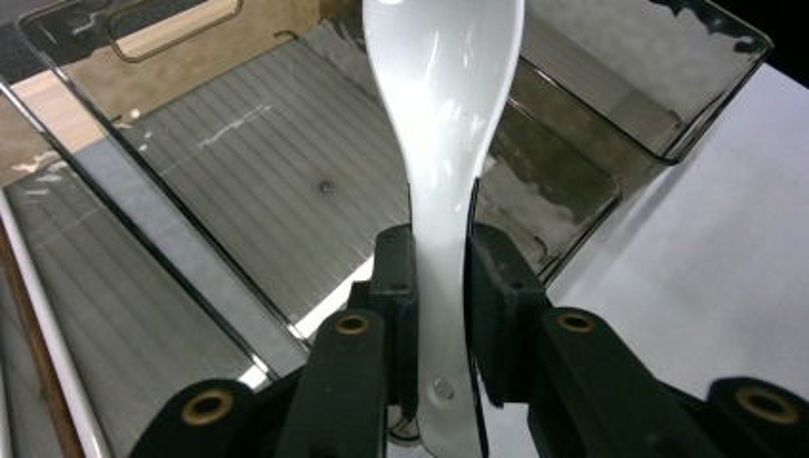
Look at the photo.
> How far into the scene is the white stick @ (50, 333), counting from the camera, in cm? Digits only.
20.2
